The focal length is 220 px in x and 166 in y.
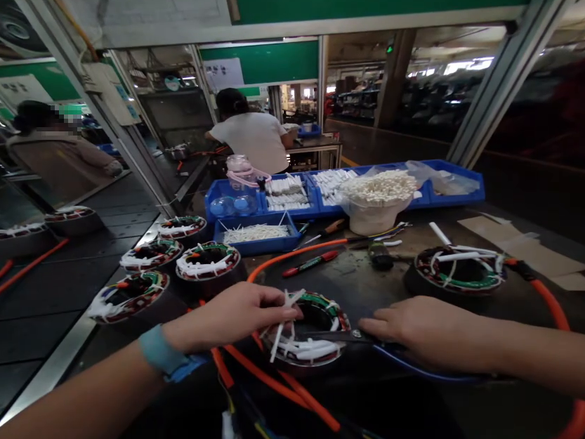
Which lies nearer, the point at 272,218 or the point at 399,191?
the point at 399,191

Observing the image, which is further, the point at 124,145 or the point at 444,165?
the point at 444,165

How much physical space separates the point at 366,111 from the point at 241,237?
23.099ft

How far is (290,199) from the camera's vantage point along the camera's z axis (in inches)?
27.90

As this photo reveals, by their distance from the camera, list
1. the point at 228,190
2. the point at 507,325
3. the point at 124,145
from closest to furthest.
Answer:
the point at 507,325 < the point at 124,145 < the point at 228,190

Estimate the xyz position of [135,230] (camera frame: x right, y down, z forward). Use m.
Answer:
(-0.509, 0.046, 0.690)

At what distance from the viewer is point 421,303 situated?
0.744 feet

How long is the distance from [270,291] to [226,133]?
4.671 ft

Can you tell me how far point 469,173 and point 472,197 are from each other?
9.6cm

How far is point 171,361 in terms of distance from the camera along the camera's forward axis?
0.167 meters

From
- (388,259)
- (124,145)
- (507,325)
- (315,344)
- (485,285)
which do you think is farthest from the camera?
(124,145)

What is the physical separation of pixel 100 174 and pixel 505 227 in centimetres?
197.3

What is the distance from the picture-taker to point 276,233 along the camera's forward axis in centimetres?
57.8

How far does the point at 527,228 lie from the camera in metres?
0.581

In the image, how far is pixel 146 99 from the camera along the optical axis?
1834 mm

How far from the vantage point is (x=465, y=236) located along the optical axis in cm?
54.2

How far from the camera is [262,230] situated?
1.920ft

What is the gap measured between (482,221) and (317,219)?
0.434m

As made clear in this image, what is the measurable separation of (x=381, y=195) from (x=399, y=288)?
249 millimetres

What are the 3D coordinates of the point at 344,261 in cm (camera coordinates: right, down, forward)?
(11.4, 12.3, 47.9)

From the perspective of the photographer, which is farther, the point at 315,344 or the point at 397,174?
the point at 397,174

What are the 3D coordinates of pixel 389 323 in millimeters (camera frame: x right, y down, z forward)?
(99, 140, 218)

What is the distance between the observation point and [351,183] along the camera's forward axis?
0.499 m
